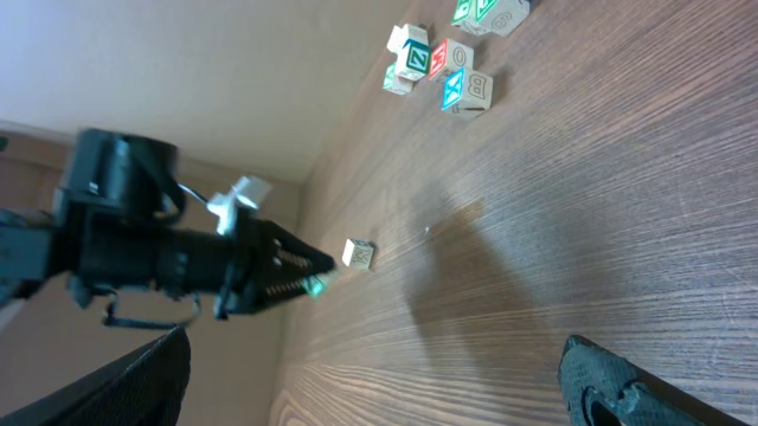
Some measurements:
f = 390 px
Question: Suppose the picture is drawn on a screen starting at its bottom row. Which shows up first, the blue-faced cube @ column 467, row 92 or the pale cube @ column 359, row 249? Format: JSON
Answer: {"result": "the pale cube"}

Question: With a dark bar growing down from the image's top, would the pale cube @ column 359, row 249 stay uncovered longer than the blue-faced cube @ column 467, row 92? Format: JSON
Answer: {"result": "yes"}

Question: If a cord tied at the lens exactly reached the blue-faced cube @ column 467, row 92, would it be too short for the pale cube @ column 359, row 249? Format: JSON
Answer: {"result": "yes"}

